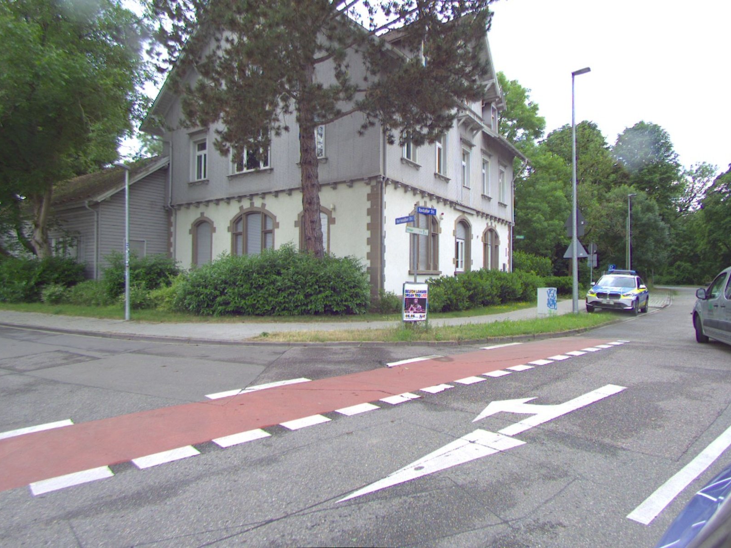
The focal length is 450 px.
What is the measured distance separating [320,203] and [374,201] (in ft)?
8.41

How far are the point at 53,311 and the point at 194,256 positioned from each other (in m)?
7.57

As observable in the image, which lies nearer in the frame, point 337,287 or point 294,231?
point 337,287

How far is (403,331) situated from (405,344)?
0.47 metres

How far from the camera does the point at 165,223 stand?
76.8 feet

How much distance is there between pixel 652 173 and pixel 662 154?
224 cm

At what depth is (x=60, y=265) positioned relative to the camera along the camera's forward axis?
1948cm

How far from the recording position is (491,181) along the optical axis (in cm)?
2612

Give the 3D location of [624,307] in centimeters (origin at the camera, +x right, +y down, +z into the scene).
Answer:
(1022, 126, 1836)

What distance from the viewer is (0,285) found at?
62.7 feet

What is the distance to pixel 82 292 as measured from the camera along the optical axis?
56.9 ft

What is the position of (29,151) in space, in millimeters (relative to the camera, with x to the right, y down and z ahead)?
(-14379, -5032, 18751)

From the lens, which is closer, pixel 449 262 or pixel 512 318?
pixel 512 318

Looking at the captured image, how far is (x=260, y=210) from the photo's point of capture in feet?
64.1

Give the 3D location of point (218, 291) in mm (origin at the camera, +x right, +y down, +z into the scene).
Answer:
(-4413, 504, 13411)

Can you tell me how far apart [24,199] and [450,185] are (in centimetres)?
2096

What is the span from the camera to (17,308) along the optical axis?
55.0 ft

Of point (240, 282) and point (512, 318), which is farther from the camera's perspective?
point (512, 318)

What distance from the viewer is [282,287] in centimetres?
1334

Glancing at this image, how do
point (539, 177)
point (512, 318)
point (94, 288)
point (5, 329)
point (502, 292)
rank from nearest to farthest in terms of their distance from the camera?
point (5, 329), point (512, 318), point (94, 288), point (502, 292), point (539, 177)

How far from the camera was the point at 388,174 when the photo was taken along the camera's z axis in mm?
16501

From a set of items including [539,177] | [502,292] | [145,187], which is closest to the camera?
[502,292]

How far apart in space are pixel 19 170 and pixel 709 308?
80.2 feet
